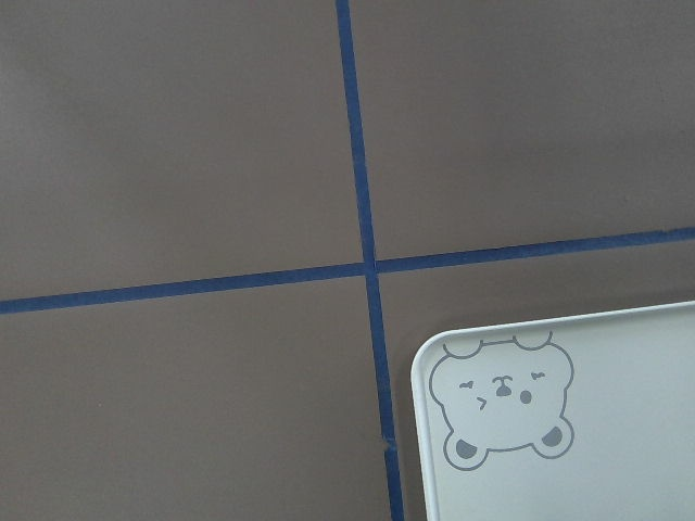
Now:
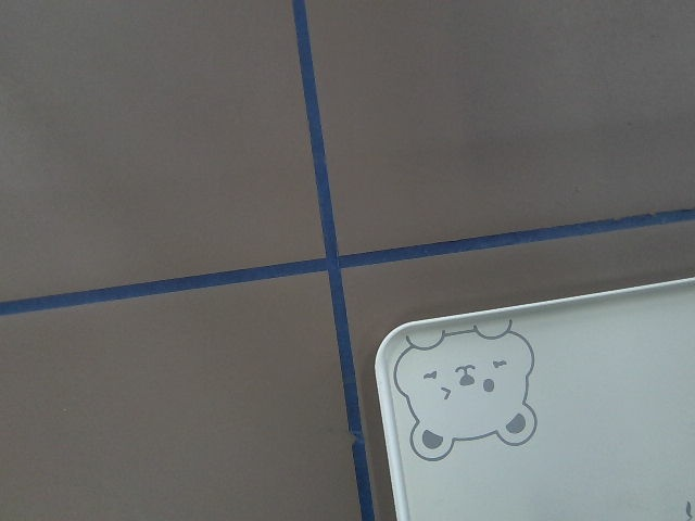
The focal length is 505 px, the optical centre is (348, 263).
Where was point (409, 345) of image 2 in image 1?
[446, 354]
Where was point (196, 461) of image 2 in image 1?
[228, 462]
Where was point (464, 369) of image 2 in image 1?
[501, 380]
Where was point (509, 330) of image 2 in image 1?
[549, 342]
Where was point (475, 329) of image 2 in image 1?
[514, 340]
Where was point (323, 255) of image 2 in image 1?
[360, 259]
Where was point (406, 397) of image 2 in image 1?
[441, 406]
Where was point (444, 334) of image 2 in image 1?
[482, 344]
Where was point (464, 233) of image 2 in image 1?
[505, 241]
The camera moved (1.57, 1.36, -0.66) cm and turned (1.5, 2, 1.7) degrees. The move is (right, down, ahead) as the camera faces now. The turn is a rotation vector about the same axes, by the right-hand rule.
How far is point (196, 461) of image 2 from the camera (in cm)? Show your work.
Match in image 1: (228, 462)
Lens distortion: small
Without the rotation = (228, 462) rotated by (-1.5, -2, -1.7) degrees = (214, 483)
Shift in y = 483 − 461 = 22 px
Pixels from centre = 483 − 263 = 220 px
Depth = (focal length × move down − pixels from centre × move ahead) ÷ shift = (505 × 1.36 − 220 × (-0.66)) ÷ 22 = (686.8 − (-145.2)) ÷ 22 = 832 ÷ 22 = 37.8 cm
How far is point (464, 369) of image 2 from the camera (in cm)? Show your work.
Match in image 1: (501, 380)
Lens distortion: small
Without the rotation = (501, 380) rotated by (-1.5, -2, -1.7) degrees = (486, 388)
Shift in x = 486 − 464 = 22 px
Pixels from centre = 486 − 348 = 138 px
Depth = (focal length × move right − pixels from centre × move ahead) ÷ shift = (505 × 1.57 − 138 × (-0.66)) ÷ 22 = (792.85 − (-91.08)) ÷ 22 = 883.93 ÷ 22 = 40.2 cm
